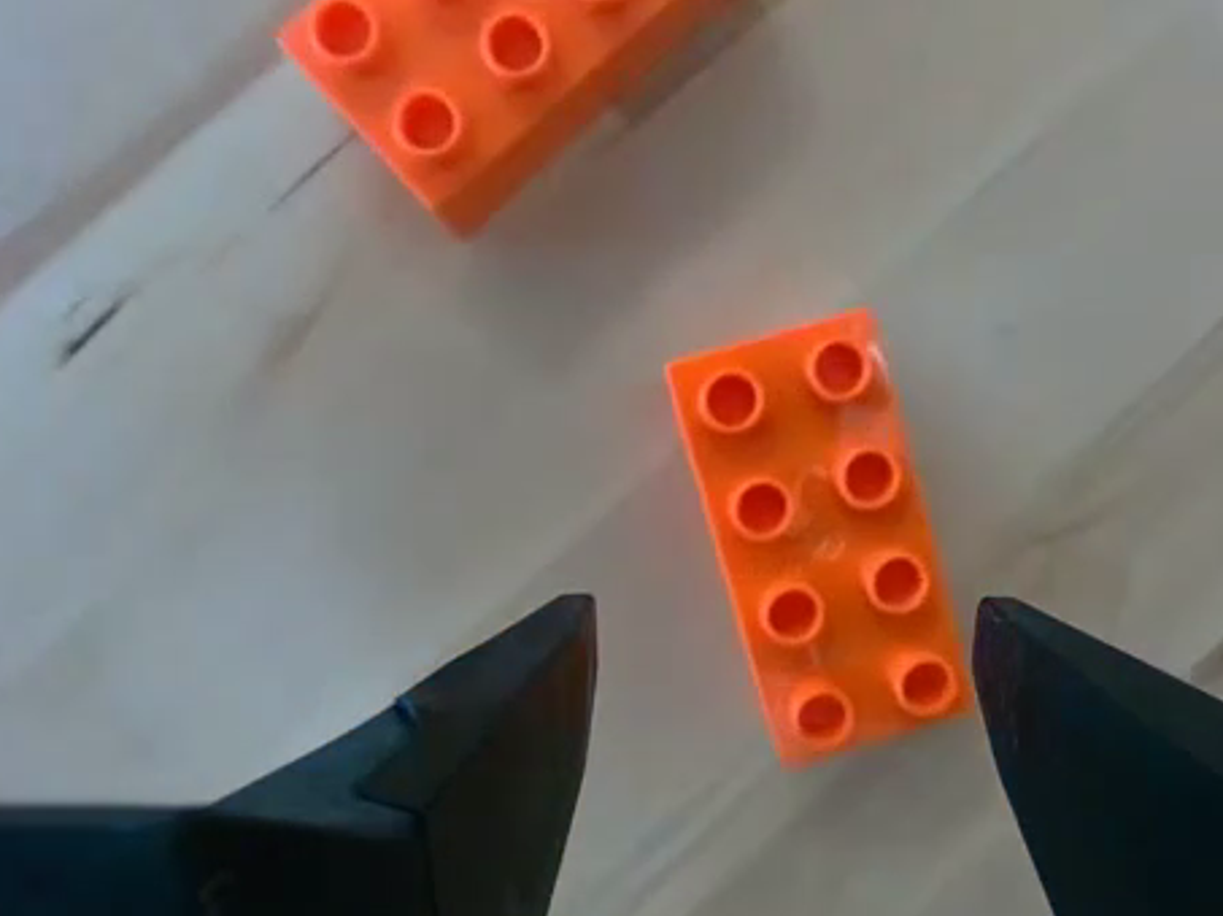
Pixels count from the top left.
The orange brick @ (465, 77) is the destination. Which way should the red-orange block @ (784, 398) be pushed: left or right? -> Left.
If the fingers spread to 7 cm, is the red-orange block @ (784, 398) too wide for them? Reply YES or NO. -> NO.
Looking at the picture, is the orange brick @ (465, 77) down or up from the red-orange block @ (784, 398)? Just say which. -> Up.
